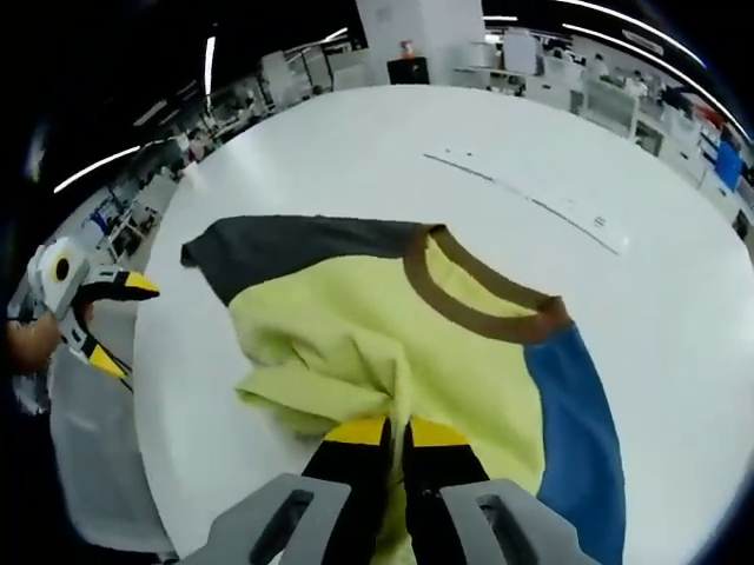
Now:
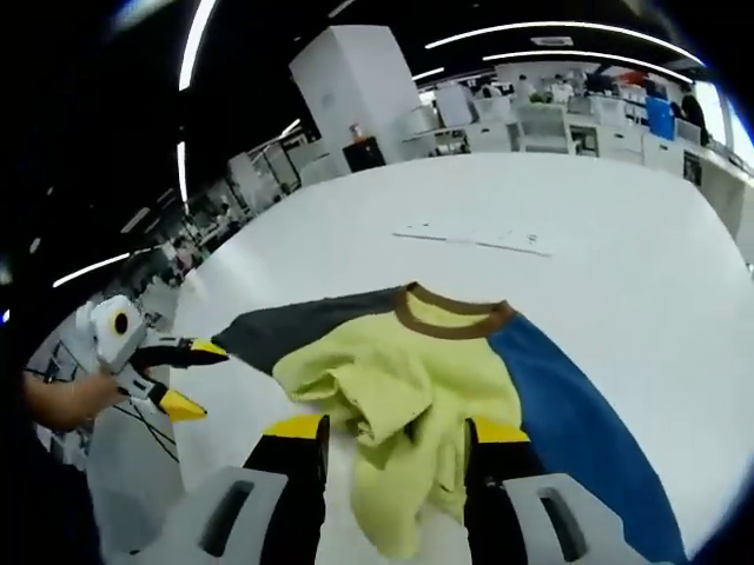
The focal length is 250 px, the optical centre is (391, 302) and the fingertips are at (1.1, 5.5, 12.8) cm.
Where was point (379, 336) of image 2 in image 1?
[373, 291]
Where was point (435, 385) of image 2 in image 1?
[431, 397]
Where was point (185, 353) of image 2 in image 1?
[121, 288]
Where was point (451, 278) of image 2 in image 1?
[491, 234]
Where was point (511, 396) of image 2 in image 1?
[538, 457]
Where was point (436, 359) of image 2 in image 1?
[443, 356]
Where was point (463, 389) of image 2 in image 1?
[471, 418]
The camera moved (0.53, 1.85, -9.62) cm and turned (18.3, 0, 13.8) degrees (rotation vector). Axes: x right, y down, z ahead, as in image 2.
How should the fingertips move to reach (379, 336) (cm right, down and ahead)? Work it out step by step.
In image 1: (373, 291)
Lens distortion: small
Without the rotation = (373, 291) rotated by (-18.3, 0, -13.8) degrees = (380, 377)
Shift in y = 377 − 336 = 41 px
Pixels from centre = 377 − 302 = 75 px
Depth = (focal length × move down − pixels from centre × move ahead) / shift = (250 × 1.85 − 75 × (-9.62)) / 41 = (462.5 − (-721.5)) / 41 = 1184 / 41 = 28.9 cm
Right of the camera = (x − centre x) × depth / focal length = (379 − 391) × 28.9 / 250 = -1.4 cm
Down from the camera = (y − centre y) × depth / focal length = (336 − 302) × 28.9 / 250 = 3.9 cm
Offset = (right, down, depth) − fingertips = (-1.4, 3.9, 28.9) − (1.1, 5.5, 12.8) = (-2.5, -1.6, 16.1) cm
If I closed now, would that point be between the fingertips? no
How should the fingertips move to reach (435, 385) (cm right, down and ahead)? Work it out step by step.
In image 1: (431, 397)
Lens distortion: small
Without the rotation = (431, 397) rotated by (-18.3, 0, -13.8) degrees = (475, 488)
Shift in y = 488 − 385 = 103 px
Pixels from centre = 488 − 302 = 186 px
Depth = (focal length × move down − pixels from centre × move ahead) / shift = (250 × 1.85 − 186 × (-9.62)) / 103 = (462.5 − (-1789.32)) / 103 = 2251.82 / 103 = 21.9 cm
Right of the camera ≈ 4.0 cm
Down from the camera ≈ 7.6 cm
Offset = (right, down, depth) − fingertips = (4.0, 7.6, 21.9) − (1.1, 5.5, 12.8) = (2.9, 2.1, 9.1) cm
If I closed now, would that point be between the fingertips? no
